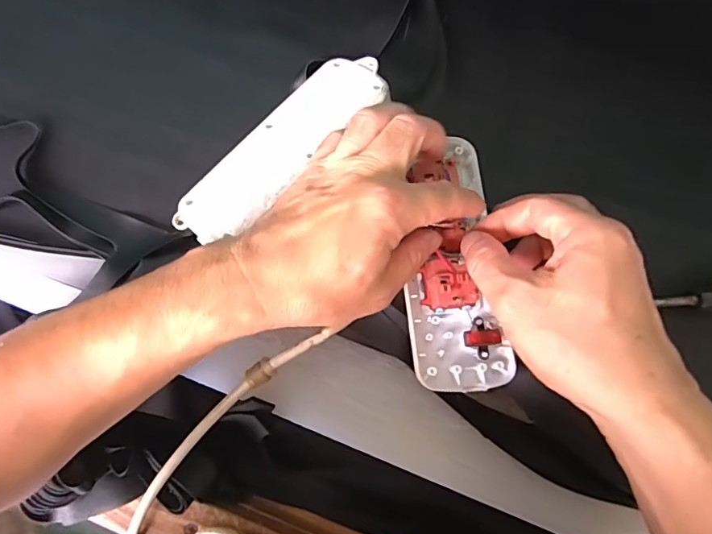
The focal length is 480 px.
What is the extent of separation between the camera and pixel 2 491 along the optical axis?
21.6 cm

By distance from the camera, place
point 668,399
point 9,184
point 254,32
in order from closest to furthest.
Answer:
point 668,399 < point 9,184 < point 254,32

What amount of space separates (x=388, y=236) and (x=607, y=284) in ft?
0.32

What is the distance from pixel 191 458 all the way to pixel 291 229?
0.573 ft

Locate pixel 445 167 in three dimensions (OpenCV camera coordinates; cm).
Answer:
(5.6, -6.5, 30.8)

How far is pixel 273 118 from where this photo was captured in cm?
30.9

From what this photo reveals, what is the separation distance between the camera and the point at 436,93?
0.35 meters

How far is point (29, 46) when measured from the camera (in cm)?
34.1

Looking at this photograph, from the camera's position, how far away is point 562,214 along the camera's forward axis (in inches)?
10.02

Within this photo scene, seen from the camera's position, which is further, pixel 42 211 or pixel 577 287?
pixel 42 211

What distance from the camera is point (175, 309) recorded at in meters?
0.21

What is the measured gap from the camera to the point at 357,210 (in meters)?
0.23

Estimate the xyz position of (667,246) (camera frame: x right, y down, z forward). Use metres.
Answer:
(0.210, -0.015, 0.348)

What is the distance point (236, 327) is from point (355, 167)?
0.10m

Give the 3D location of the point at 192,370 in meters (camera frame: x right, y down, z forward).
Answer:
(-0.112, 0.069, 0.319)

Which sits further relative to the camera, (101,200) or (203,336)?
(101,200)

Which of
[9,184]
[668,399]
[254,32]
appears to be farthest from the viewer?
[254,32]

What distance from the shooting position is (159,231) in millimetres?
299

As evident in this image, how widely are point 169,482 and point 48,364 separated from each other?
0.12 metres

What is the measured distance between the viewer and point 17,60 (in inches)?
13.28

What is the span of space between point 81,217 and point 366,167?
0.643ft

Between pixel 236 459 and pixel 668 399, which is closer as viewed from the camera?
pixel 668 399

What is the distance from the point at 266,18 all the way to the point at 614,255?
29.3 cm
